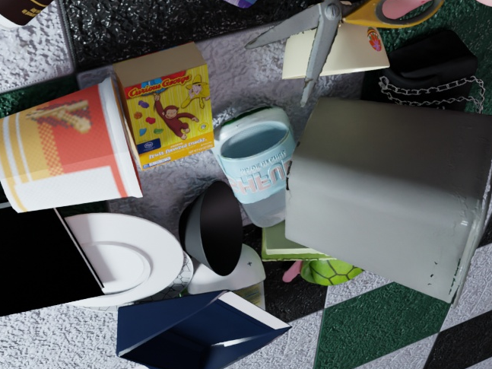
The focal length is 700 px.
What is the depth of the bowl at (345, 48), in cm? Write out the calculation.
Edge pixels: (283, 56), (383, 44)
Actual size ≈ 11.0 cm
Size in the image = √((383 − 283)² + (56 − 44)²) = 101 px
Distance = focal length × actual size ÷ size in the image = 700 × 11.0 ÷ 101 = 76.2 cm
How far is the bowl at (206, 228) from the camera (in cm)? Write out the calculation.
Edge pixels: (220, 180), (220, 276)
Actual size ≈ 12.6 cm
Size in the image = 276 − 180 = 96 px
Distance = focal length × actual size ÷ size in the image = 700 × 12.6 ÷ 96 = 91.9 cm
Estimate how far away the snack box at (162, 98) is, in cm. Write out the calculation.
Edge pixels: (156, 52), (184, 157)
Actual size ≈ 11.8 cm
Size in the image = √((184 − 156)² + (157 − 52)²) = 109 px
Distance = focal length × actual size ÷ size in the image = 700 × 11.8 ÷ 109 = 75.8 cm
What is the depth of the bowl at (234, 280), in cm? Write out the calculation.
Edge pixels: (187, 287), (262, 262)
Actual size ≈ 11.3 cm
Size in the image = √((262 − 187)² + (287 − 262)²) = 79 px
Distance = focal length × actual size ÷ size in the image = 700 × 11.3 ÷ 79 = 100.1 cm
